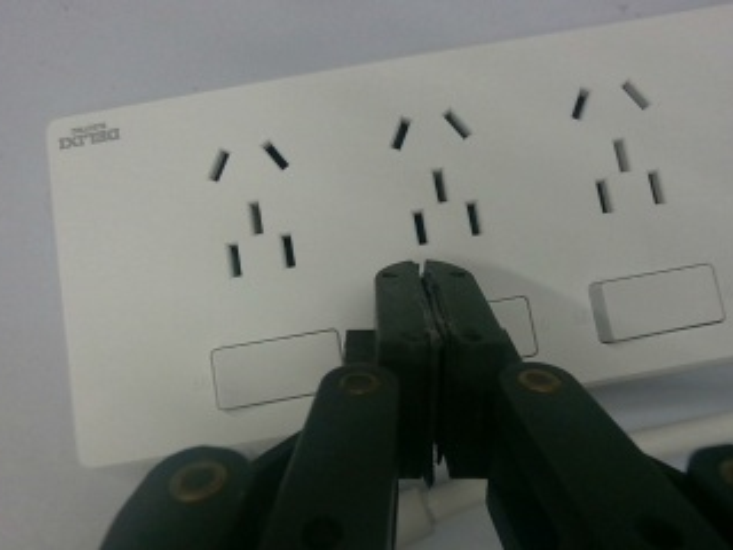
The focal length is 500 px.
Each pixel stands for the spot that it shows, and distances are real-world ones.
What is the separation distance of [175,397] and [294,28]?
0.362 ft

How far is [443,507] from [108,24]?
0.17 m

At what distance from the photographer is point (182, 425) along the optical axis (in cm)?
11.3

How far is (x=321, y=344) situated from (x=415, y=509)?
4.3 centimetres

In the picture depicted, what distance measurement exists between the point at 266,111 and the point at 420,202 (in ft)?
0.14

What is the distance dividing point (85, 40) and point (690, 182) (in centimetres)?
17.3

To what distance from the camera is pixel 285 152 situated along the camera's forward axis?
0.12 metres

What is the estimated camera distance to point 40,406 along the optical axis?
0.14 m

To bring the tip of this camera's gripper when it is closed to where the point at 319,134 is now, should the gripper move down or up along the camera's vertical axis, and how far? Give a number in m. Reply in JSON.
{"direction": "up", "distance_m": 0.040}

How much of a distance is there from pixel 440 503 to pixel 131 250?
0.301 ft

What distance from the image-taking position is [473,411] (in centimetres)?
7.4

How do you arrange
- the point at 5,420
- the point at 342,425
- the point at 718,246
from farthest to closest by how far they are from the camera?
the point at 5,420 > the point at 718,246 > the point at 342,425

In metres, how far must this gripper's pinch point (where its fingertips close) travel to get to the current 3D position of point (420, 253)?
0.01

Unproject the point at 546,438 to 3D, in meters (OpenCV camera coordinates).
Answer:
(0.022, 0.020, 0.059)

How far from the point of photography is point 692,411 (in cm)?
13.2

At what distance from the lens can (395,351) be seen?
0.07 metres

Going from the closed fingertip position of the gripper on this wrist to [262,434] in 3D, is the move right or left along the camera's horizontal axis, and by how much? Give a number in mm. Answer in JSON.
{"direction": "left", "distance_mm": 35}

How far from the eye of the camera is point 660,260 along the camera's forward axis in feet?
0.37

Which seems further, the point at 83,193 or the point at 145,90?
the point at 145,90

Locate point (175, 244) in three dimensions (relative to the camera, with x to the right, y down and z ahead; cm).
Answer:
(-4.5, -0.7, 11.8)

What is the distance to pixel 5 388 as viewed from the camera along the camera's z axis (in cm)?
14.0

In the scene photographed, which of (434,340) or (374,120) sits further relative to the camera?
(374,120)

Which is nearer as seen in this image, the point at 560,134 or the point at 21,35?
the point at 560,134

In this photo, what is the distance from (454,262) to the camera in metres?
0.12

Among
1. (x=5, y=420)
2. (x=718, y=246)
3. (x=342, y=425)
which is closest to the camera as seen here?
(x=342, y=425)

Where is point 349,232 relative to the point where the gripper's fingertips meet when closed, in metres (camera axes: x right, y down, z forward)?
(-0.015, -0.016, 0.004)

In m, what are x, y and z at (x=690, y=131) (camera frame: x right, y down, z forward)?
(0.077, -0.034, 0.115)
